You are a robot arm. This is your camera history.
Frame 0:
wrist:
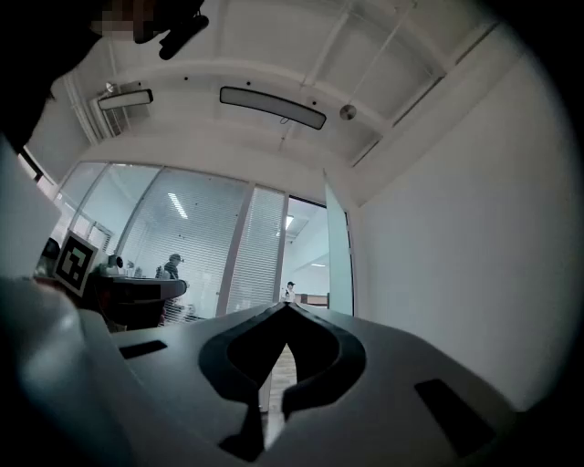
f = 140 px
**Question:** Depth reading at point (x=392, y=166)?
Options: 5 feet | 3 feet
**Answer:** 5 feet

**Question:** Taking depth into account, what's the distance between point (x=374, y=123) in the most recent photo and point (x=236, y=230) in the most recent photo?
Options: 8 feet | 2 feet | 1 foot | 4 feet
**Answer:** 8 feet

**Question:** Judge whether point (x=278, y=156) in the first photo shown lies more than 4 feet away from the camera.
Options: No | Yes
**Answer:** Yes

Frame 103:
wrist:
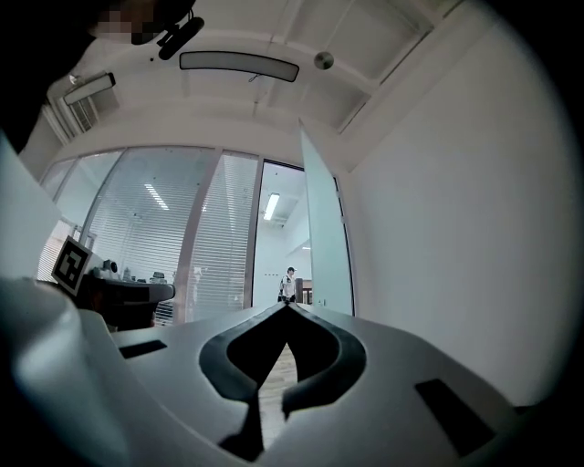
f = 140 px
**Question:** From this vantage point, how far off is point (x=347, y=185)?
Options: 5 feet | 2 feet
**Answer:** 5 feet

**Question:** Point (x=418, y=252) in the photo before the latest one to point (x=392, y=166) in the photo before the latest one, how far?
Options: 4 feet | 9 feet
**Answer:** 4 feet

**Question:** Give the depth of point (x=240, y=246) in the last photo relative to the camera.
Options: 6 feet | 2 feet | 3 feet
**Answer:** 3 feet

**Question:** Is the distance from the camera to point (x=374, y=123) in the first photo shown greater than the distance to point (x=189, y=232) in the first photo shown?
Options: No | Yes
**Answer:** Yes

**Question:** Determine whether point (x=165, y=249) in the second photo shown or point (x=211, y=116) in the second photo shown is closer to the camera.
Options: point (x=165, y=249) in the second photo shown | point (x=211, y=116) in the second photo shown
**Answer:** point (x=165, y=249) in the second photo shown

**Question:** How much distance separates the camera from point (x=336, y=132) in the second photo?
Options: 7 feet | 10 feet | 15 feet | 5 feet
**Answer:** 7 feet

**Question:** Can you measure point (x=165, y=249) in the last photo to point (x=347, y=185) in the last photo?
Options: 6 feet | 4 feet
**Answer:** 6 feet

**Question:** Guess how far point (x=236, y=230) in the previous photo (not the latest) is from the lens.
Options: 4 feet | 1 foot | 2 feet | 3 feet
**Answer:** 4 feet

